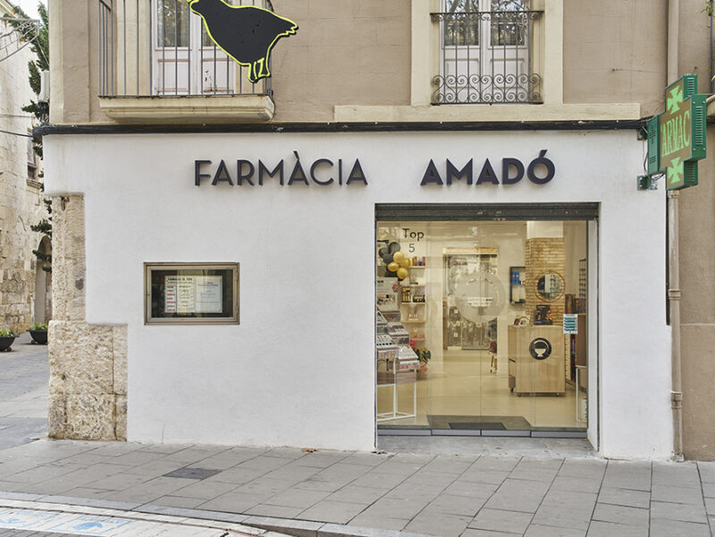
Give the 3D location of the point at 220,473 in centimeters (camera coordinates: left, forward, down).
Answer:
(141, 689, 210)

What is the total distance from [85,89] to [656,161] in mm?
6704

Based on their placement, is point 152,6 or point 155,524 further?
point 152,6

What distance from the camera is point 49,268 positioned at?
2228 cm

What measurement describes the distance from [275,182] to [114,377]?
3.04 m

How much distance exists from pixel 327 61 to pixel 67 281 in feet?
13.5

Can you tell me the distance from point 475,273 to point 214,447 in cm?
388

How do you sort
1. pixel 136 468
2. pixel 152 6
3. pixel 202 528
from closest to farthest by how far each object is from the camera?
pixel 202 528 < pixel 136 468 < pixel 152 6

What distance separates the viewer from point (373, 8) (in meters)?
7.99

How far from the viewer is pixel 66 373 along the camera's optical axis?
8.12 metres

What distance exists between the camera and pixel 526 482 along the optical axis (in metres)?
6.66

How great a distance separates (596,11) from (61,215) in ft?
22.4

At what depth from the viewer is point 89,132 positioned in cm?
809

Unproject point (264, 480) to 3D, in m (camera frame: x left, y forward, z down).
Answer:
(0.93, 6.67, 2.10)

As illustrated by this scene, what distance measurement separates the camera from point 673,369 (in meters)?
7.53

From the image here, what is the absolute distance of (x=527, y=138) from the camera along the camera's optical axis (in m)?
7.81

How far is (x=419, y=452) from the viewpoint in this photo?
784cm

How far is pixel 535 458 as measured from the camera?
24.9 feet

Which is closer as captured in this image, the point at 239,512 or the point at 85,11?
the point at 239,512

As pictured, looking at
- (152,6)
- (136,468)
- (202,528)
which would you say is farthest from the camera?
(152,6)

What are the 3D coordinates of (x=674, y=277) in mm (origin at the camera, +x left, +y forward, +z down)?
(-3548, 7520, 95)

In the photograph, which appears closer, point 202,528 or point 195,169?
point 202,528

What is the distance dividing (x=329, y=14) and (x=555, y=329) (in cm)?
484
